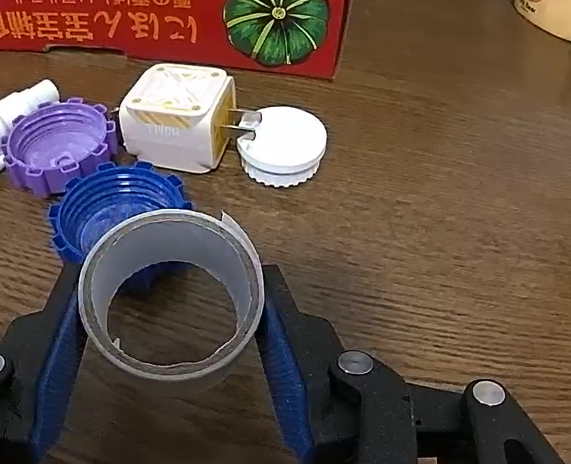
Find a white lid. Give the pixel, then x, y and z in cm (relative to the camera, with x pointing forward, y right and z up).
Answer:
(284, 140), at (19.6, 0.0, 3.9)

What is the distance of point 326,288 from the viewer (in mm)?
174

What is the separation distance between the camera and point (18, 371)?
69 millimetres

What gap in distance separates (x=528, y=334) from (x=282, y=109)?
14.6 cm

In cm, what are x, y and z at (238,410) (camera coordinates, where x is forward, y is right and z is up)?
(14.1, -1.2, -5.7)

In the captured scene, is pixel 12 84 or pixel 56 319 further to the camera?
pixel 12 84

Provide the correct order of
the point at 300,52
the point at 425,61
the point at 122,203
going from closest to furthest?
1. the point at 122,203
2. the point at 300,52
3. the point at 425,61

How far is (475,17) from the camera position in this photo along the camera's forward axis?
1.172 feet

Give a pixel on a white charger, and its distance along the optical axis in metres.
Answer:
[178, 124], 0.181 metres

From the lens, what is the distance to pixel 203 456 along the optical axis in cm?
13.0

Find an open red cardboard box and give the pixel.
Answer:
(132, 11)

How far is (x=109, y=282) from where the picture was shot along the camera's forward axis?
0.375 feet

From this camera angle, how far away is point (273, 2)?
22.5cm

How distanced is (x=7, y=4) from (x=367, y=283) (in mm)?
265

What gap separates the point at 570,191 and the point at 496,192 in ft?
0.179

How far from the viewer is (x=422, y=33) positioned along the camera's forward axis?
32.1cm

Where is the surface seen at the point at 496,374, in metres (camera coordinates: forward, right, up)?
(0.157, 0.081, -0.055)

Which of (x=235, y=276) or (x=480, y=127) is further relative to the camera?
(x=480, y=127)

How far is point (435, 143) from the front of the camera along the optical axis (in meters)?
0.235

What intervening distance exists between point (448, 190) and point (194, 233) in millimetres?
142
